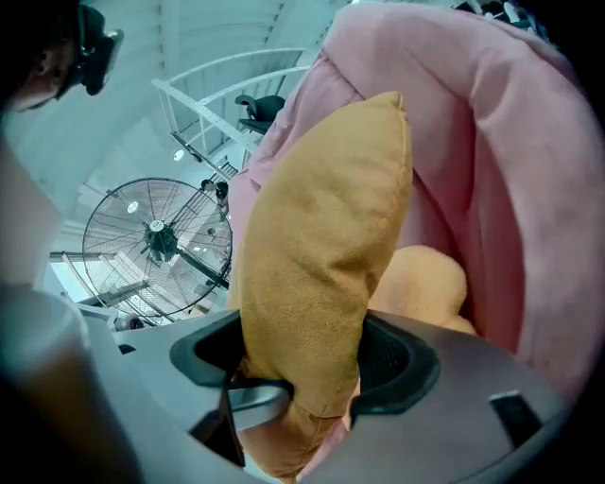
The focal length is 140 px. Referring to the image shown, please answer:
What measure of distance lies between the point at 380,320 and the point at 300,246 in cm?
5.6

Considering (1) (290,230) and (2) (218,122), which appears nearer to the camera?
(1) (290,230)

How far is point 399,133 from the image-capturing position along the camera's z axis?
0.063m

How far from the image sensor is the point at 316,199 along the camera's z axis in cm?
7.1

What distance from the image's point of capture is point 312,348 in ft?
0.199

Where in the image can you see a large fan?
(156, 240)

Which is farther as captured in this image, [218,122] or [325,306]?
[218,122]

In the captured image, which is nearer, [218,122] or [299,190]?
[299,190]

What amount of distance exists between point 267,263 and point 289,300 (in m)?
0.021

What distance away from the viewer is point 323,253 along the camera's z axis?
64mm

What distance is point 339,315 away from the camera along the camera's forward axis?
63 millimetres

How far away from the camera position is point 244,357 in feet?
0.223

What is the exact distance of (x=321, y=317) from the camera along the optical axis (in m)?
0.063

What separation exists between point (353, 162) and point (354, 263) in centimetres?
5.1

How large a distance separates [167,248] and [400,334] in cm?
90.2

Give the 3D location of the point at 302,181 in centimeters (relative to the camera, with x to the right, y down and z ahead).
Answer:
(0.1, -3.1, 7.4)

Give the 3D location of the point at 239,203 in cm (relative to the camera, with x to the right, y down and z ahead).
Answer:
(-19.5, -11.0, 43.0)

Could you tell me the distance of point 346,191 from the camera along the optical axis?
67 millimetres
